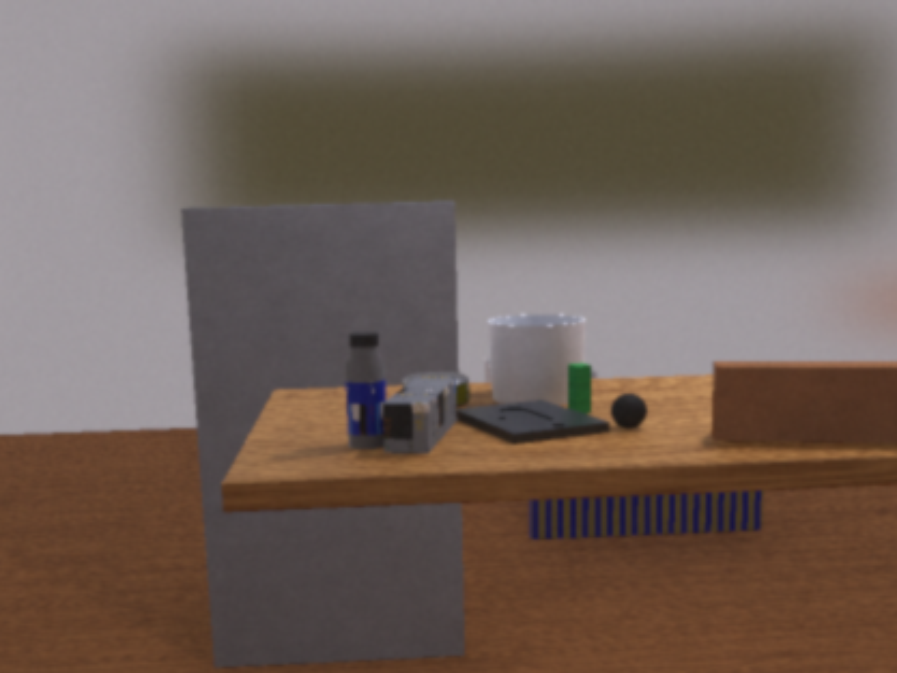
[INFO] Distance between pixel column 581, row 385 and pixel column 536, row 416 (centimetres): 7.8 cm
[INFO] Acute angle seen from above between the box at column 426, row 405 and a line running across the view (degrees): 79 degrees
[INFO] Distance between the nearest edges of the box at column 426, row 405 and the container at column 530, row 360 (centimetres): 11.5 cm
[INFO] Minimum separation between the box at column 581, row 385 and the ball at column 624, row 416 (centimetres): 7.3 cm
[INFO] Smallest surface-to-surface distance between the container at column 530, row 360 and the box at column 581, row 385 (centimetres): 4.3 cm
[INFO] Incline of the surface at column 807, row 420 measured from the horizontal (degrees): 90 degrees
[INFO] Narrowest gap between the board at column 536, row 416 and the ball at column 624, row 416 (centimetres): 1.1 cm
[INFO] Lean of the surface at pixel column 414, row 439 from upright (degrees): 0 degrees
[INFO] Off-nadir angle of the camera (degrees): 83 degrees
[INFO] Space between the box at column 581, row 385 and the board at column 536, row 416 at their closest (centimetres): 1.7 cm
